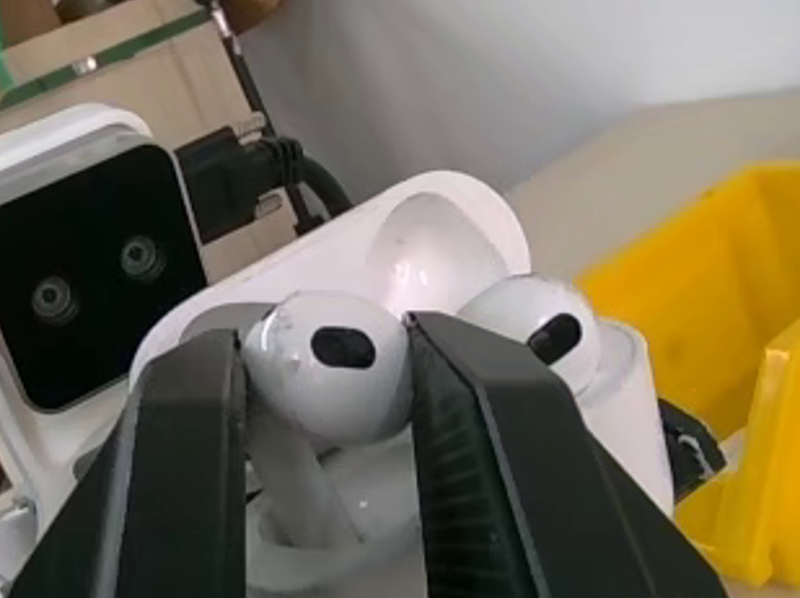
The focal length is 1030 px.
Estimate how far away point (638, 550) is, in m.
0.065
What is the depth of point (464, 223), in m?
0.162
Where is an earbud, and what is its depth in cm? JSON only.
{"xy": [324, 358], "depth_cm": 9.5}
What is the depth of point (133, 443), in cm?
7.3
